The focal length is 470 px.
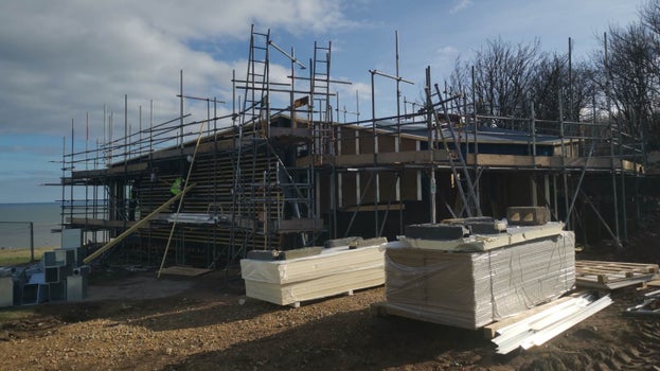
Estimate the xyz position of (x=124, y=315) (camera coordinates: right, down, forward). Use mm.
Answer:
(-4253, 2685, 9750)

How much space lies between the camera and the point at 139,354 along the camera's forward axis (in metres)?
6.75

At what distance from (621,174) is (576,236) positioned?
2.53 m

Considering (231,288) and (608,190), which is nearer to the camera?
(231,288)

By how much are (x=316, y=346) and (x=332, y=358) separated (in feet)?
1.71

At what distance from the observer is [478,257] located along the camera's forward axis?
19.7 ft

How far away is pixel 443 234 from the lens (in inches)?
241

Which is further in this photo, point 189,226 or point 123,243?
point 123,243

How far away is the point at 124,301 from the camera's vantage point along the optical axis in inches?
434

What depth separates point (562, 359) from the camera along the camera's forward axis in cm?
554

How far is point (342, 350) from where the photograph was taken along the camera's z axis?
621 cm

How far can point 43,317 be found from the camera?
989 centimetres

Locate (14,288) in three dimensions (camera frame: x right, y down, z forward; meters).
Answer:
(-7.30, 2.39, 10.89)

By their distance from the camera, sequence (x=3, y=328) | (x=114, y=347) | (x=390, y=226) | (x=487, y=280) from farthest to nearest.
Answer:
(x=390, y=226) → (x=3, y=328) → (x=114, y=347) → (x=487, y=280)

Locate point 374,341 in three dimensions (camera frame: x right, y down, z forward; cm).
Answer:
(62, 216, 652)

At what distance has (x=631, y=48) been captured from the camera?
25.7 metres

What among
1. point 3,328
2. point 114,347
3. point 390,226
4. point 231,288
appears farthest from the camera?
point 390,226

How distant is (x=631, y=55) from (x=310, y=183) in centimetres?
2206

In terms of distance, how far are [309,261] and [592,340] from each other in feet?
16.1

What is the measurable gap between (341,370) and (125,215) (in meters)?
16.2

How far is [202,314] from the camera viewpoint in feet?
29.8

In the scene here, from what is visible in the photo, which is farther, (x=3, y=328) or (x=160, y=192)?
(x=160, y=192)

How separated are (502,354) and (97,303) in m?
9.20
